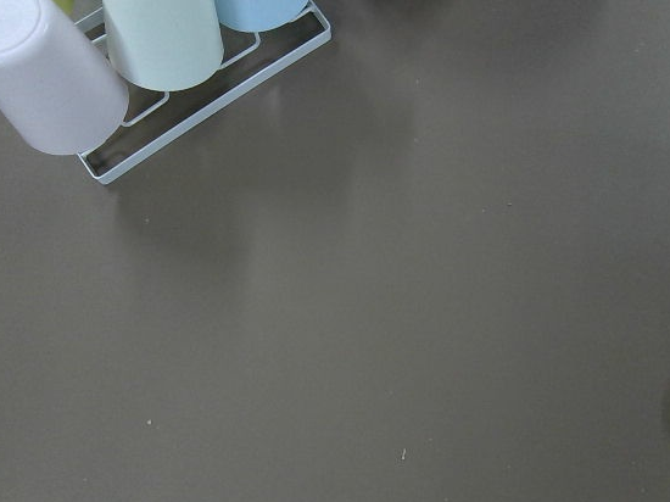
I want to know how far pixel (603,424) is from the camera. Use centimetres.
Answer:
40.5 cm
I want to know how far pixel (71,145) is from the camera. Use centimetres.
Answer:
37.3 cm
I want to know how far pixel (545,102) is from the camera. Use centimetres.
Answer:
46.2 cm
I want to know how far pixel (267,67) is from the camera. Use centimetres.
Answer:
46.8 cm
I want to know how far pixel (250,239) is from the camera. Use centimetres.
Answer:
44.5 cm
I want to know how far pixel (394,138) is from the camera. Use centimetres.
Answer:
45.9 cm
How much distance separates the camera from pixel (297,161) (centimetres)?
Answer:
45.8 cm
